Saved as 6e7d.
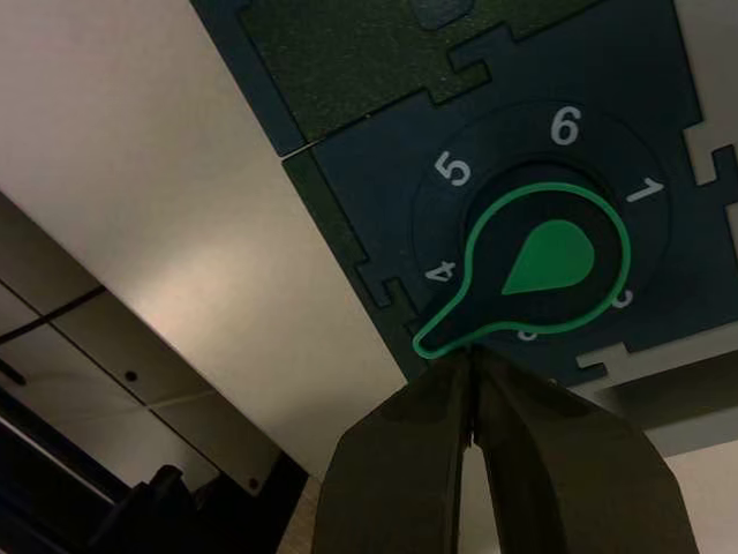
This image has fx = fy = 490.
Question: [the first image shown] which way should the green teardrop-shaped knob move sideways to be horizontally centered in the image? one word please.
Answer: Left.

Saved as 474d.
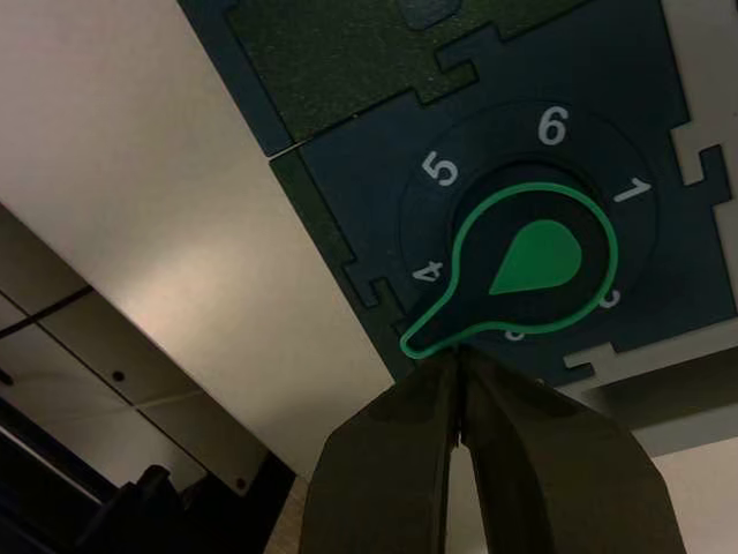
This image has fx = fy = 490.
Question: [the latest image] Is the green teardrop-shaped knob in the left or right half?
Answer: Right.

